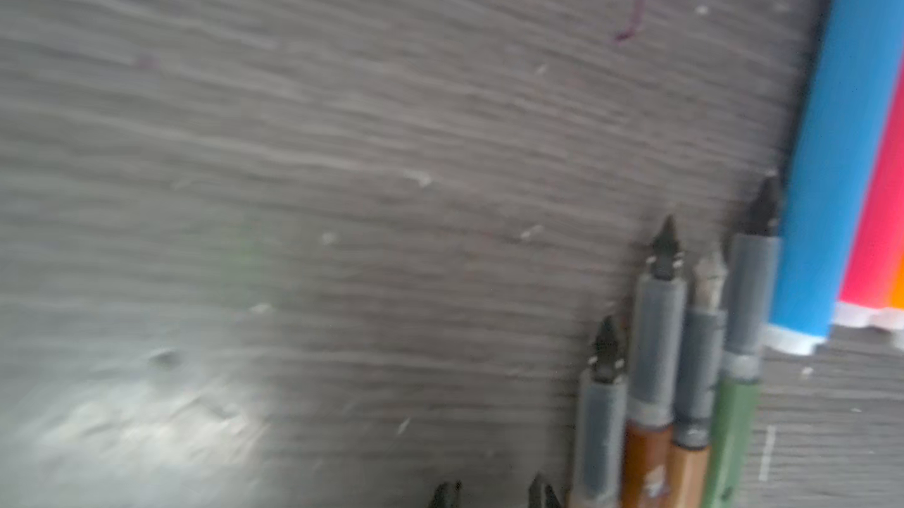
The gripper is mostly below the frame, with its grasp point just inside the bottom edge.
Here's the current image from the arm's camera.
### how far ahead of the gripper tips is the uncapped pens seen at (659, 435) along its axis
0.3 inches

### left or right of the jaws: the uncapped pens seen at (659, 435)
right

